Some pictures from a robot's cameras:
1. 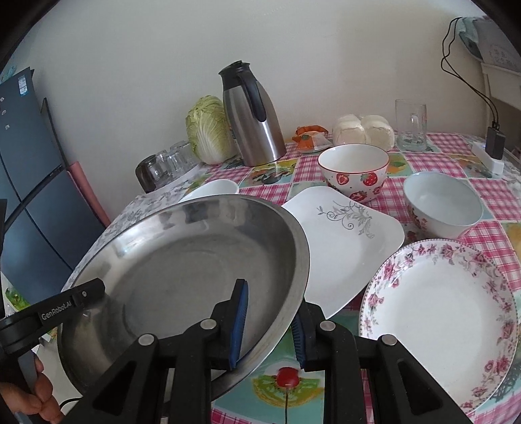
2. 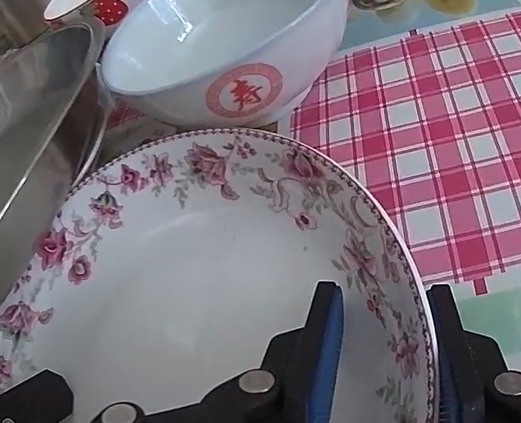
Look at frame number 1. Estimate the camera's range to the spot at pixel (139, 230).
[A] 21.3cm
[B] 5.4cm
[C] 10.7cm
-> A
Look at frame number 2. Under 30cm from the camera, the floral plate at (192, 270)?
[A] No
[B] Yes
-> B
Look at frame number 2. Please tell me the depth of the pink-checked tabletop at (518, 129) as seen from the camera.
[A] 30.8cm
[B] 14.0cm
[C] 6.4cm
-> B
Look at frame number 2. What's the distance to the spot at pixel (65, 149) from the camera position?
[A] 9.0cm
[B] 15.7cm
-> B
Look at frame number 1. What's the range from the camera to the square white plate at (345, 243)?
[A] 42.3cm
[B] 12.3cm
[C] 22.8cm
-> C
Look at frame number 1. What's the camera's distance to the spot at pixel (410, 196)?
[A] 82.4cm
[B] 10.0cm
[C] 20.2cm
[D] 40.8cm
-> C
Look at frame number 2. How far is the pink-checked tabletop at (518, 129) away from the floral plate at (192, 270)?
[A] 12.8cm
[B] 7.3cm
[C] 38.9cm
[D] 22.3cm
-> A
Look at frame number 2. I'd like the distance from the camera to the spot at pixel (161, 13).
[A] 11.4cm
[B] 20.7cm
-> B
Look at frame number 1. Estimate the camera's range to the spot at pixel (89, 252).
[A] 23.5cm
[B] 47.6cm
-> B
